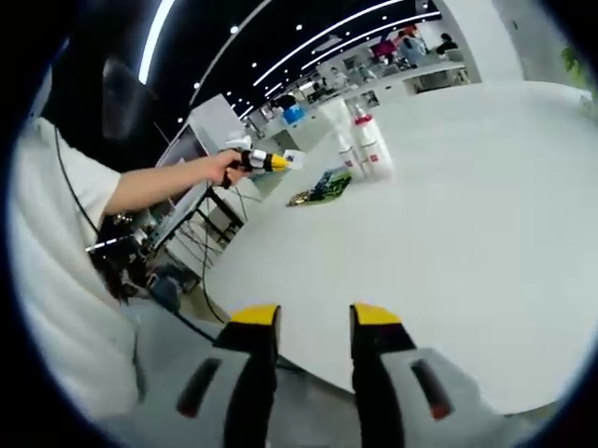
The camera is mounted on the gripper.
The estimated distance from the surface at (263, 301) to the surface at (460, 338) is 38.1 cm.
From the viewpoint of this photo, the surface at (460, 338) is 13.1 cm away.
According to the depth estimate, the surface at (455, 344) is 12.9 cm from the camera.
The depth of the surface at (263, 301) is 40.1 cm.
